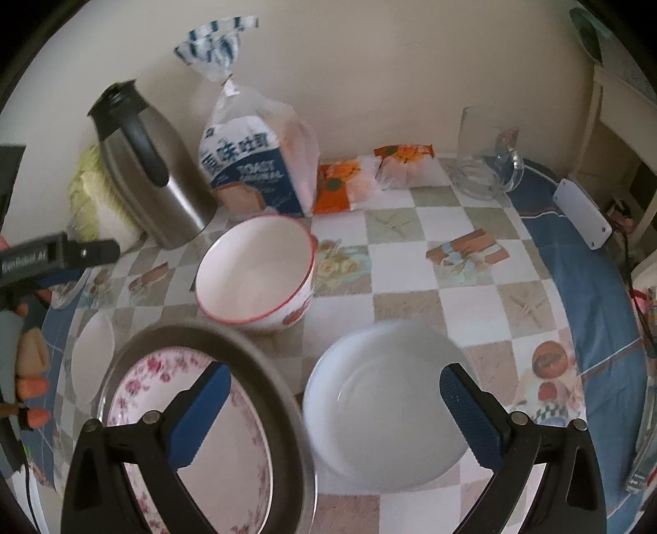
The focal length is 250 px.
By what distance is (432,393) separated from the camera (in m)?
0.17

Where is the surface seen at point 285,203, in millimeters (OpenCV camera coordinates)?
(-58, -107, 295)

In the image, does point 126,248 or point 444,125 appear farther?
point 126,248

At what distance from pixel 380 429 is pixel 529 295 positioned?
20.6 cm

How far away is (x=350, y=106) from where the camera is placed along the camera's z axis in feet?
1.02

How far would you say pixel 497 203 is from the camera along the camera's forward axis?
286mm

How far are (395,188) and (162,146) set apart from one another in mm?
324

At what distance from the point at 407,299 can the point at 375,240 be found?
0.08m

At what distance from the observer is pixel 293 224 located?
22.2 centimetres

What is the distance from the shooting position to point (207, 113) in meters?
0.30

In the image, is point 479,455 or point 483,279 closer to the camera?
point 479,455

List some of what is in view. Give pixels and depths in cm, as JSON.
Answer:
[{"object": "white plate", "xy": [386, 405], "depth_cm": 17.2}, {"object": "red-rimmed bowl", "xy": [256, 273], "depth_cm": 27.4}]

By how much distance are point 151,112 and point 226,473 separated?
419 millimetres

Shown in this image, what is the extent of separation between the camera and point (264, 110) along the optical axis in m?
0.21

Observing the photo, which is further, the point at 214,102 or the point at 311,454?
the point at 214,102

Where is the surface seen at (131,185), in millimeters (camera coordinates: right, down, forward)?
(-278, -143, 243)

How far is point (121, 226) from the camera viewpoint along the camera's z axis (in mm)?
309

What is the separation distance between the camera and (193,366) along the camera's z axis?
0.18m
